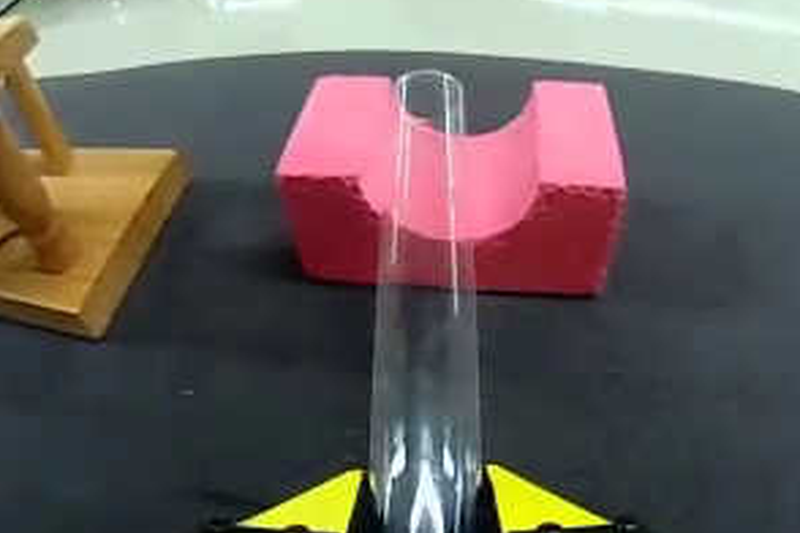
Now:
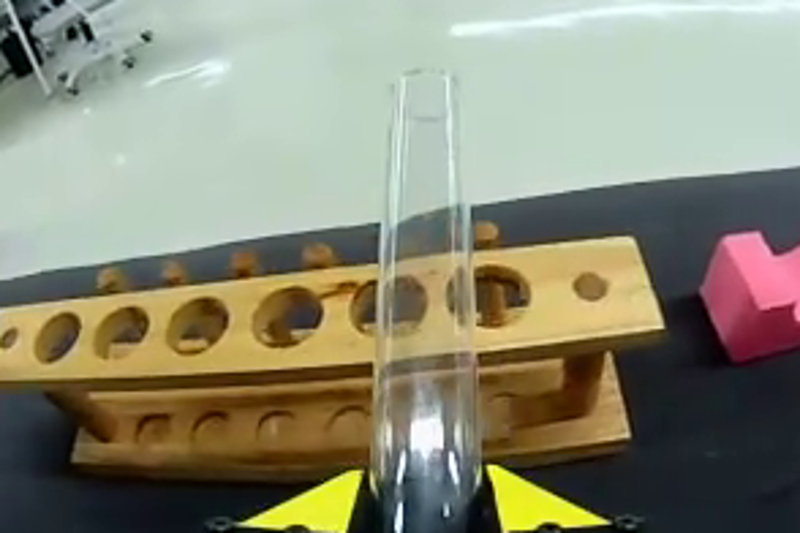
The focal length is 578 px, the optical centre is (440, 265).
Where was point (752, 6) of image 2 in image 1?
out of view
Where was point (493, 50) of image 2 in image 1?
[541, 13]
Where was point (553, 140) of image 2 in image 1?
hidden
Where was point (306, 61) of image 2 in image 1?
out of view
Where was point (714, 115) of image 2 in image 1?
hidden
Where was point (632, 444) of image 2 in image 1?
[107, 343]
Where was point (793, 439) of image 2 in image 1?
[324, 437]
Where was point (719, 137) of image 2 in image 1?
hidden
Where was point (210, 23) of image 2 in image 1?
out of view
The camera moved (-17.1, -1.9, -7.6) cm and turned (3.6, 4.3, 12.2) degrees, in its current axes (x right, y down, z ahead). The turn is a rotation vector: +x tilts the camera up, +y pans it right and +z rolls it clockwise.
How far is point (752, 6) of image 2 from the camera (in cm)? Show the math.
Same point in image 1: out of view, so can't triangulate
Depth by eye ≈ 226.5 cm
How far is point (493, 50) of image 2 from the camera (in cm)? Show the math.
Same point in image 1: (541, 13)
Lens distortion: too large to triangulate
Depth by eye ≈ 209.0 cm
